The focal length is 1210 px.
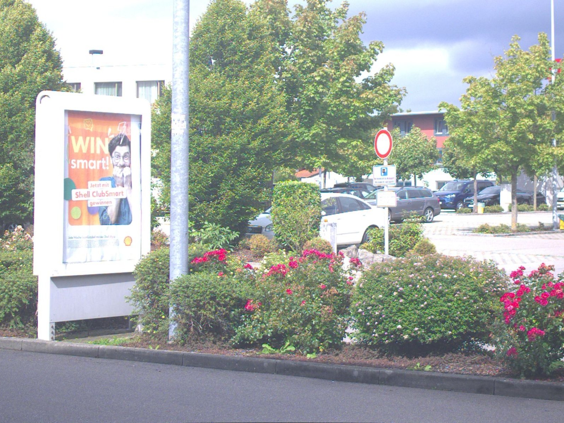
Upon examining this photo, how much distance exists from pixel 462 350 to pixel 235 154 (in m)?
16.0

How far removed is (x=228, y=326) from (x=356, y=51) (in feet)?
67.6

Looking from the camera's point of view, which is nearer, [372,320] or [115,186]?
[372,320]

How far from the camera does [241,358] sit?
36.2 ft

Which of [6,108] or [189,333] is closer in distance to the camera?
[189,333]

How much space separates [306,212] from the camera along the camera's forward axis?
25.0 metres

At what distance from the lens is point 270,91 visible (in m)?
27.1

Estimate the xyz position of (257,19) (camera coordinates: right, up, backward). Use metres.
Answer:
(-0.54, 4.27, -27.09)

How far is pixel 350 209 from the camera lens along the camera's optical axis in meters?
29.7

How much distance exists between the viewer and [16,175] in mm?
31969

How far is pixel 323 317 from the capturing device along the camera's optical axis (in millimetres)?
10782

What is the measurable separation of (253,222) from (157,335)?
14783 mm

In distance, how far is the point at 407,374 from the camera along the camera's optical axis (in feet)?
32.4

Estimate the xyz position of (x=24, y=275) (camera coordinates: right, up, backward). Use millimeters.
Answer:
(-2947, -733, -13835)

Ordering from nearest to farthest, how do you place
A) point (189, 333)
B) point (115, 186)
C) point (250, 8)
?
point (189, 333), point (115, 186), point (250, 8)

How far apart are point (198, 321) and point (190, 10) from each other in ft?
10.1

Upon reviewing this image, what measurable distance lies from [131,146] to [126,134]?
0.48 feet

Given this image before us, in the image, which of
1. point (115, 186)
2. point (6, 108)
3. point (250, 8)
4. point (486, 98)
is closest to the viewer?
point (115, 186)

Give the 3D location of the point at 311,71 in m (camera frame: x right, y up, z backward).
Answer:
(0.74, 3.51, -30.53)

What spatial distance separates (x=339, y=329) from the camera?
10650mm

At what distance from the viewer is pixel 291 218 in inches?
1000

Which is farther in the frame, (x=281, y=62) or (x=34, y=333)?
(x=281, y=62)

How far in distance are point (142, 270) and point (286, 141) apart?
13575 millimetres
